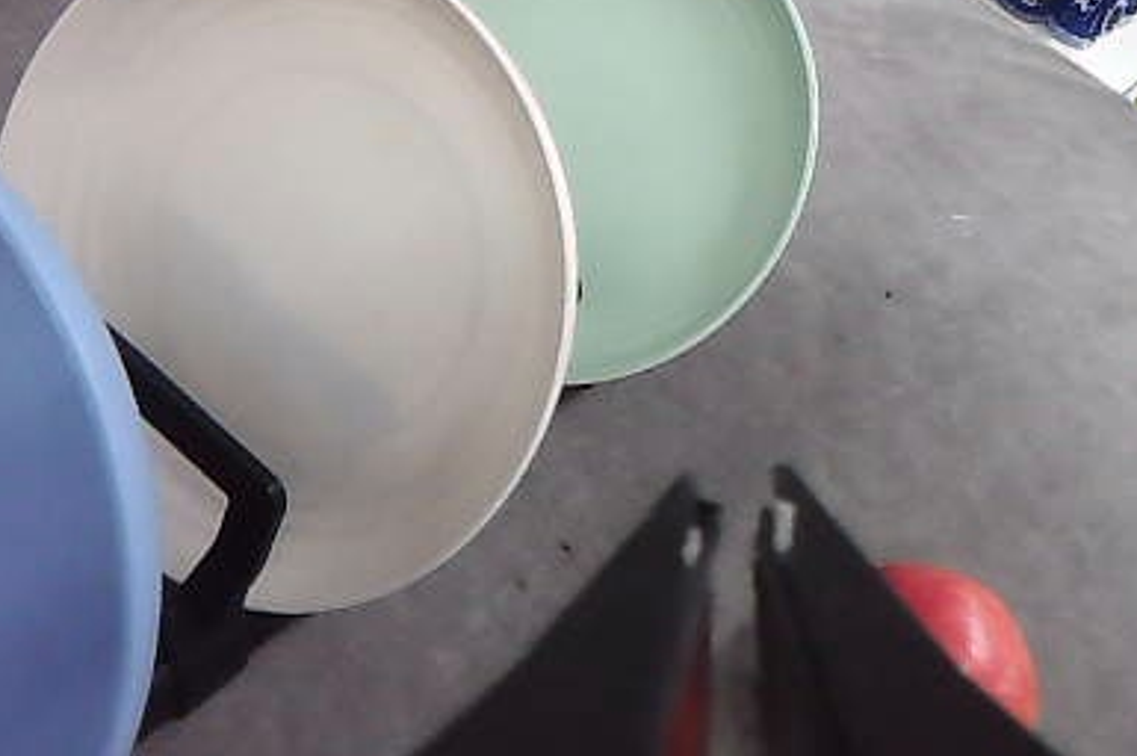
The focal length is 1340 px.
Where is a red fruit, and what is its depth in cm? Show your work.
Location: (964, 612)
Opposite edges: (913, 566), (1040, 693)
Size in pixels = √((1040 - 913)² + (693 - 566)²) = 180 px
Real size ≈ 5.9 cm
Distance = focal length × real size / size in pixels = 1340 × 5.9 / 180 = 43.9 cm
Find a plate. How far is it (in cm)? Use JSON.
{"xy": [279, 149], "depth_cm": 42.7}
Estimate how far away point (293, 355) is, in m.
0.427
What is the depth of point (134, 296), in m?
0.439
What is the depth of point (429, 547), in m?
0.387
